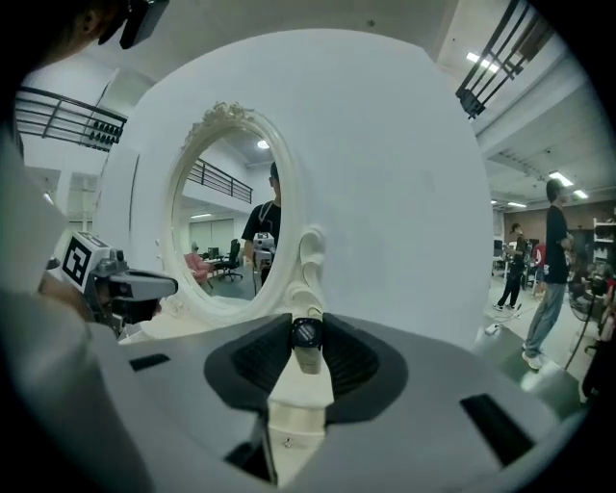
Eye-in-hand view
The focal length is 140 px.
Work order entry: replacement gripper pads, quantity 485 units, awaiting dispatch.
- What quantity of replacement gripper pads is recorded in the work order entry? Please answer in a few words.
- 485 units
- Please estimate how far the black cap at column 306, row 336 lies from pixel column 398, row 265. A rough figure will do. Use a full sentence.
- The estimated distance from pixel column 398, row 265 to the black cap at column 306, row 336 is 283 mm.
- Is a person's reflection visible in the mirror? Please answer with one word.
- Yes
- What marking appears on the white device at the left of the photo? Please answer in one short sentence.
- It bears a square black-and-white marker pattern.
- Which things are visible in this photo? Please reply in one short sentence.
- The photo shows an oval mirror, a white wall, gripper jaws, railings, ceiling lights, chairs and several people.
